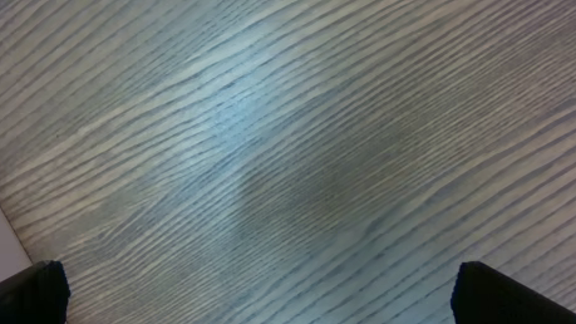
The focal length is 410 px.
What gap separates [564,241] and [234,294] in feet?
0.765

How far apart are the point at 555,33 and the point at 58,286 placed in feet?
1.077

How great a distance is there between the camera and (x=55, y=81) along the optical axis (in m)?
0.284

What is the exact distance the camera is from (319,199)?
0.294m

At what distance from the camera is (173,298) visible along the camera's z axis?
298mm

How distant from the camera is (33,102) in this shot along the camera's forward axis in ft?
0.933

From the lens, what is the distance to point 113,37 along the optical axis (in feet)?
0.925

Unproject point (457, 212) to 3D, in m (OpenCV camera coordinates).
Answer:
(0.117, 0.035, 0.297)

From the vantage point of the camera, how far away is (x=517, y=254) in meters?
0.300

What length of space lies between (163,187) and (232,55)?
10.8cm

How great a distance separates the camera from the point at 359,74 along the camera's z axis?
11.33 inches

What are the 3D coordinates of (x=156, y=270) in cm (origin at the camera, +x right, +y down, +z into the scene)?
(-9.7, 7.9, 29.6)

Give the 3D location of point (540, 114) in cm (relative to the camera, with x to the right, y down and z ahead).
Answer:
(17.3, -3.3, 29.2)

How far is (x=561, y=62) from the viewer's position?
290 mm

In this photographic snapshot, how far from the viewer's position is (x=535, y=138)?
0.294 m

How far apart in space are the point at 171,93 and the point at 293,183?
0.358ft

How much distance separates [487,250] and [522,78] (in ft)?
0.399

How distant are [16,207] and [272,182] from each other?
193 millimetres
